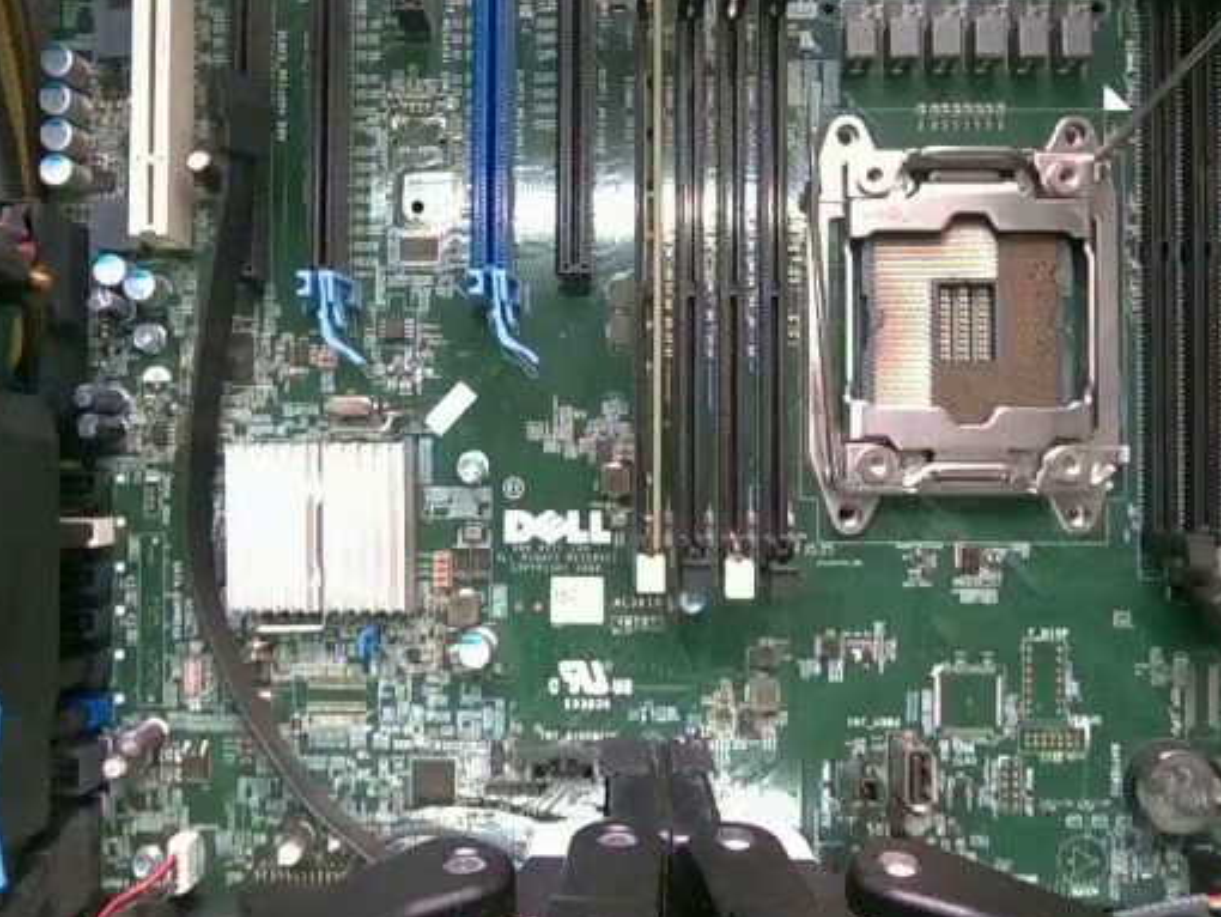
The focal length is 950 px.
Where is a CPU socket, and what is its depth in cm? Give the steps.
Location: (961, 326)
Edges: (964, 495), (968, 146)
Apparent size = sqrt((968 - 964)**2 + (495 - 146)**2) = 349 px
True size ~ 8.5 cm
Distance = focal length * true size / apparent size = 950 * 8.5 / 349 = 23.1 cm
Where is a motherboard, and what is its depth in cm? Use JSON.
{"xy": [717, 369], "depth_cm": 23.3}
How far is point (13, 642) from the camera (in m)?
0.20
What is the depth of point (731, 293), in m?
0.23
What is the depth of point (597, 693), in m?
0.24
